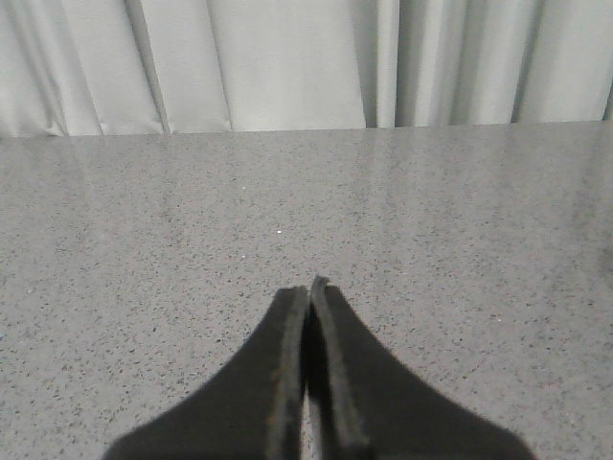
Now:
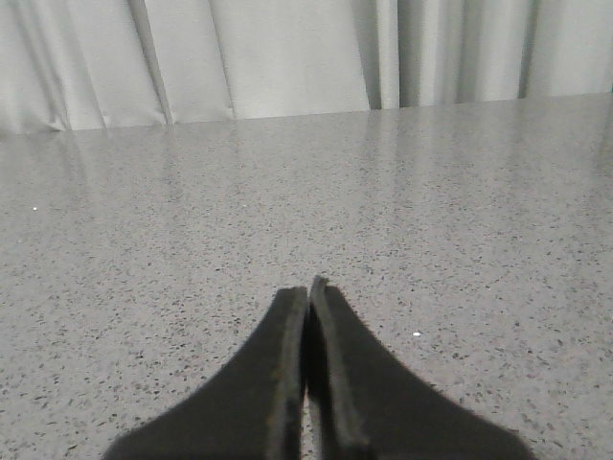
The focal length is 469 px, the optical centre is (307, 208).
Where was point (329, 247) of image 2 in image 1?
hidden
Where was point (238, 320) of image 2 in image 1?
hidden
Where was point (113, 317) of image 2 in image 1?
[121, 393]
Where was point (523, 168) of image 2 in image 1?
[507, 221]
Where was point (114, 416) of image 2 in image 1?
out of view
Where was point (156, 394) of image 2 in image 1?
out of view
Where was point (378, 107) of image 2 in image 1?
[374, 126]
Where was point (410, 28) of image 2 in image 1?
[410, 47]
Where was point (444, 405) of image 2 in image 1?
on the gripper
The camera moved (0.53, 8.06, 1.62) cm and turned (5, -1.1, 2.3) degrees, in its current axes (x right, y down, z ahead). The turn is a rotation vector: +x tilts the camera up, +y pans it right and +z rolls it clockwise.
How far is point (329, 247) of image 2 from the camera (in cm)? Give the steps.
Match in image 1: hidden, so can't triangulate
Estimated depth ≈ 31.8 cm
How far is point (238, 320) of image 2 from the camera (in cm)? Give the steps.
Match in image 1: hidden, so can't triangulate
Estimated depth ≈ 25.2 cm
